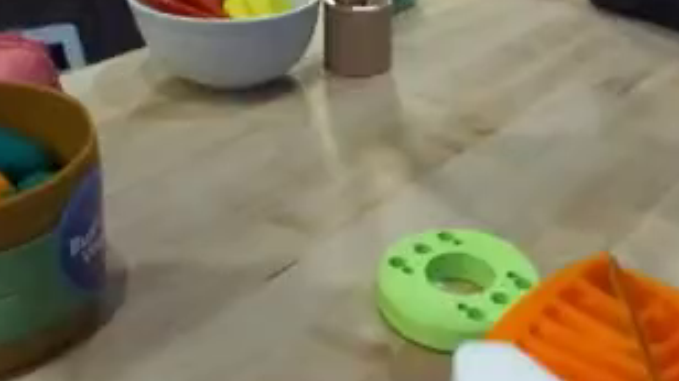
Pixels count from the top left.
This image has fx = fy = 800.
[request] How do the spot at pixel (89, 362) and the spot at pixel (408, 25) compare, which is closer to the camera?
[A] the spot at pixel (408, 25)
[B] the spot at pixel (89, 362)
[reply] [B] the spot at pixel (89, 362)
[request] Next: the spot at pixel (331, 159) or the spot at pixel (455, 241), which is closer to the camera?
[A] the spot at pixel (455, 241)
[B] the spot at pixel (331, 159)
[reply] [A] the spot at pixel (455, 241)
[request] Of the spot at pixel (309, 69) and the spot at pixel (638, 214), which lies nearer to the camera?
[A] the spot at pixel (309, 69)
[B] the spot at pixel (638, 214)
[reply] [B] the spot at pixel (638, 214)
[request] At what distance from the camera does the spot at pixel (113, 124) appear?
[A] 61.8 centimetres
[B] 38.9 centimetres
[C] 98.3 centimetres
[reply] [A] 61.8 centimetres
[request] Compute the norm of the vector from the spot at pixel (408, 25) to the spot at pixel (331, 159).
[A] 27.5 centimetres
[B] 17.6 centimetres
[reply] [A] 27.5 centimetres
